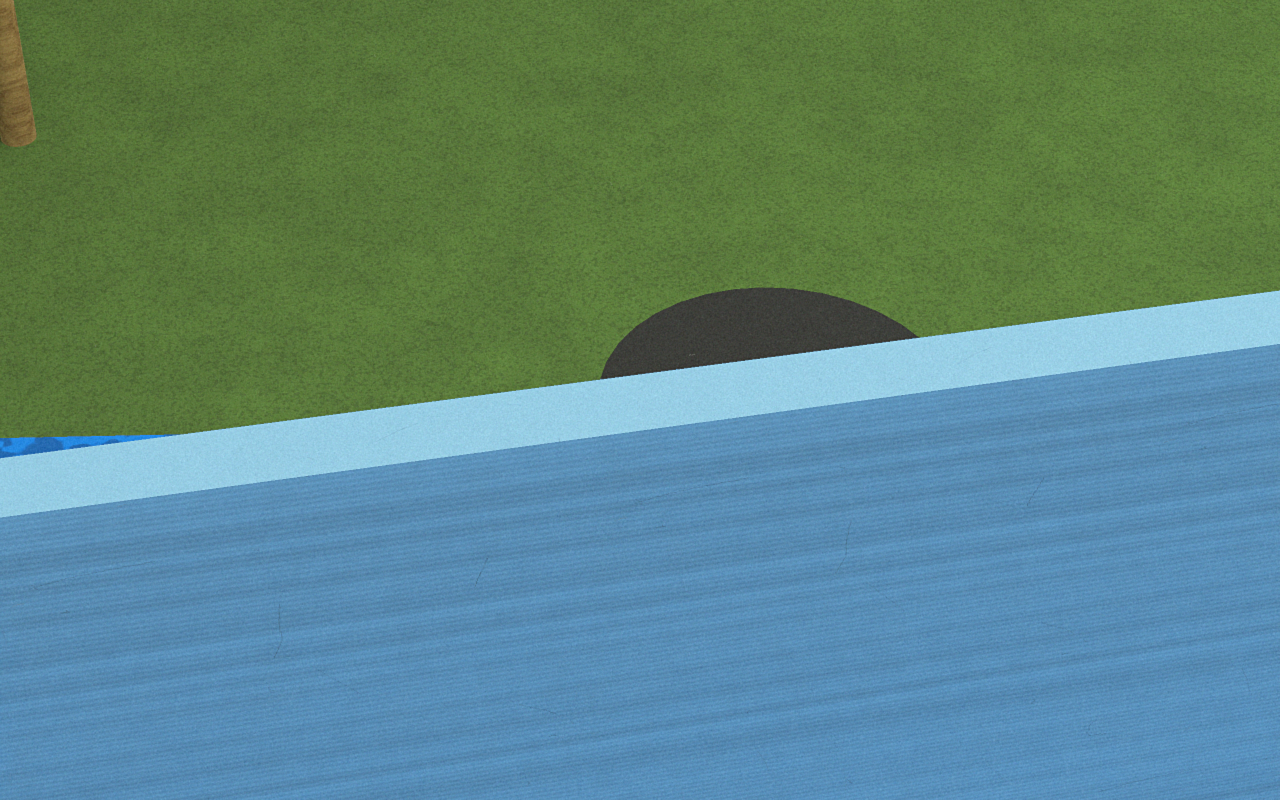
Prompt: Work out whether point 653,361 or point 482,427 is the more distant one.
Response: point 653,361

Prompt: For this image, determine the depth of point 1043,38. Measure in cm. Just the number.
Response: 202.8

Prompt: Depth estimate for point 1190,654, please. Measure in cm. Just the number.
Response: 25.4

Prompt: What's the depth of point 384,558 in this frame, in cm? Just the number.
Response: 21.7

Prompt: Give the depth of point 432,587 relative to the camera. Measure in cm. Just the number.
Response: 22.1

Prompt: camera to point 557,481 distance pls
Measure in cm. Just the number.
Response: 21.6

